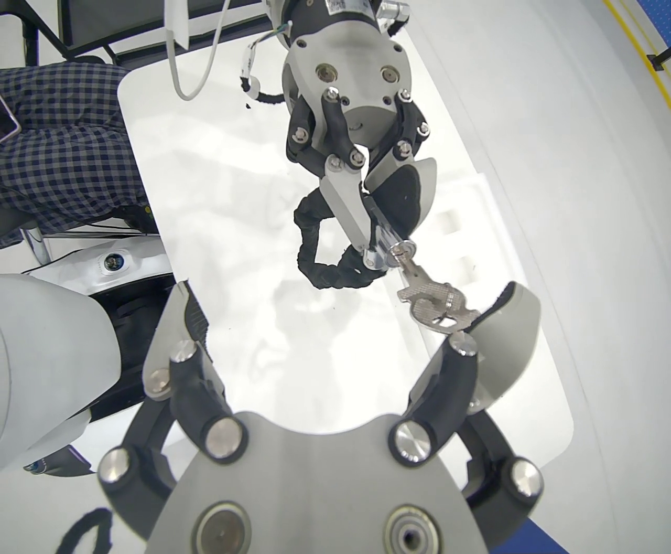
depth of the surface at <233, 181> - 17.4 in
depth of the surface at <410, 75> - 5.9 in
distance camera to the surface at <415, 94> - 19.4 in
